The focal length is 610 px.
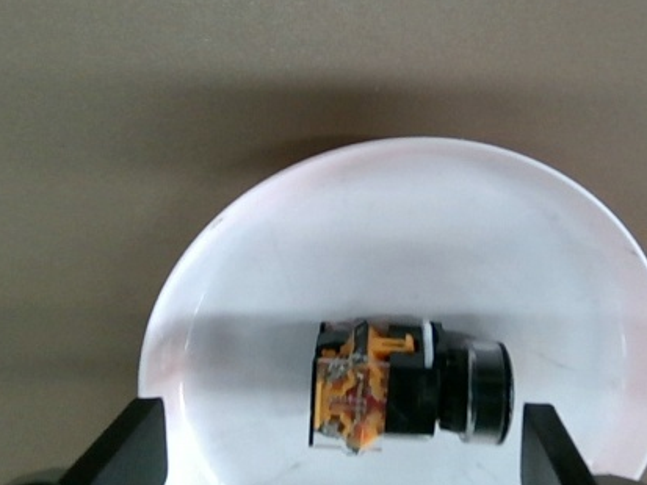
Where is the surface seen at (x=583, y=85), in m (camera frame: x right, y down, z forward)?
(0.087, -0.053, 0.193)

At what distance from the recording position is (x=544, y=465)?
0.419 ft

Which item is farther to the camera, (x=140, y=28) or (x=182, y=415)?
(x=182, y=415)

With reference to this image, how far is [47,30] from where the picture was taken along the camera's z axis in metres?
0.192

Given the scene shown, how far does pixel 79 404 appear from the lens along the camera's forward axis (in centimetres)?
23.6

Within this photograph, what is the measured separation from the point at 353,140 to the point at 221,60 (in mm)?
49

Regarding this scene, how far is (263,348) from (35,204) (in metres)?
0.091

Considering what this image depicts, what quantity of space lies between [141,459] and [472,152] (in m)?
0.124

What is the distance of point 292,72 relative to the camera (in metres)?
0.194

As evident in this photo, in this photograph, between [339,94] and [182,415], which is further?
[182,415]

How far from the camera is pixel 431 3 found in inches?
7.31

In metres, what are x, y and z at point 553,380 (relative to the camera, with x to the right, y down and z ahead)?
(0.088, 0.053, 0.227)

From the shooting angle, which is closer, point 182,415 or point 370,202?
point 370,202

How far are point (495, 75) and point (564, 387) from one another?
0.121m

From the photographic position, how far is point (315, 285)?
0.708ft

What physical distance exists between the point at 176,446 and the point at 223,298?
5.6 centimetres

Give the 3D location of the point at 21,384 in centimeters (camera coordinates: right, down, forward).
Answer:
(-10.7, 5.0, 23.3)

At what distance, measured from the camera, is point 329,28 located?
18.9 centimetres

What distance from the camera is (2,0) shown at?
0.190 meters

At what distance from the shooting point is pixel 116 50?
0.194 metres
